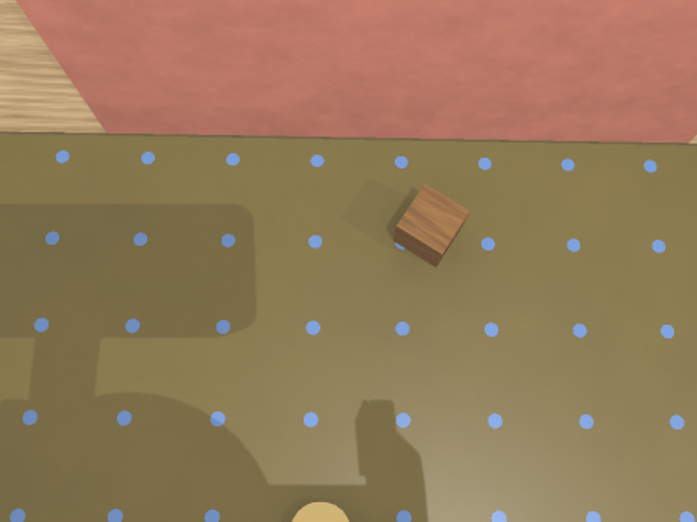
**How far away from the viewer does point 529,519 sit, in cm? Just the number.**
30.5

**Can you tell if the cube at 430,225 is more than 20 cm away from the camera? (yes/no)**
Yes.

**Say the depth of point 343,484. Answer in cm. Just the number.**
30.7

